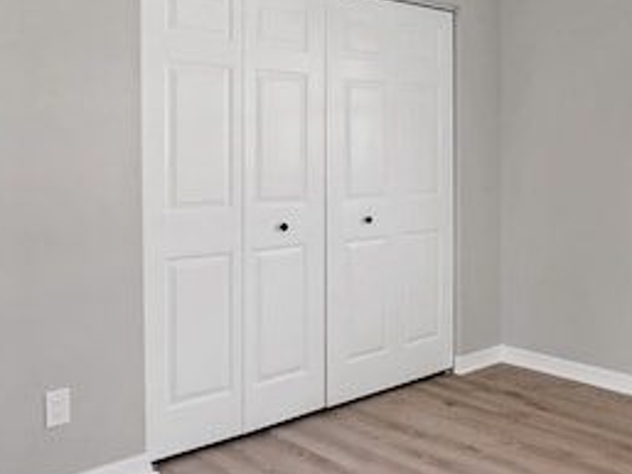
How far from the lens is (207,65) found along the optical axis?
126 inches

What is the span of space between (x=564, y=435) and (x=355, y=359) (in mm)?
1135

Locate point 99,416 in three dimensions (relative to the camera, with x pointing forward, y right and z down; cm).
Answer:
(307, -80, 67)

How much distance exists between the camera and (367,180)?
3.86 metres

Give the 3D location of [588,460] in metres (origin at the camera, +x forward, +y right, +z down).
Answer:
(3.03, 1.16, 0.94)

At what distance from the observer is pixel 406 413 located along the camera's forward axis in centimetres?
371

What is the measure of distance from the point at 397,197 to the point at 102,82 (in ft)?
5.57

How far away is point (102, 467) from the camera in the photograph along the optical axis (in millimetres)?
3087

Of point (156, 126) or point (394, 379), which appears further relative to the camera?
point (394, 379)

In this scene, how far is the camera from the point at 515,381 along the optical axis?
4102 millimetres

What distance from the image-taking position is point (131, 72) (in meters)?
2.98

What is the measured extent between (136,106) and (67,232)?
1.78ft

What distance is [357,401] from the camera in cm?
392

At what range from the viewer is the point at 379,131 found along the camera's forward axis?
388 cm

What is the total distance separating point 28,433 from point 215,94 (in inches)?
58.0

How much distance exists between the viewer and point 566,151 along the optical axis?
3968mm

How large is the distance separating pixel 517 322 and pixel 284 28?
7.48ft

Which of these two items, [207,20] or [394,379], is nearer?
[207,20]

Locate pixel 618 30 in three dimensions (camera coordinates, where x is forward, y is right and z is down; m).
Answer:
(3.63, 1.63, -1.11)

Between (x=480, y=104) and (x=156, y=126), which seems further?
(x=480, y=104)

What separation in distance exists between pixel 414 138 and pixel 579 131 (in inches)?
36.7
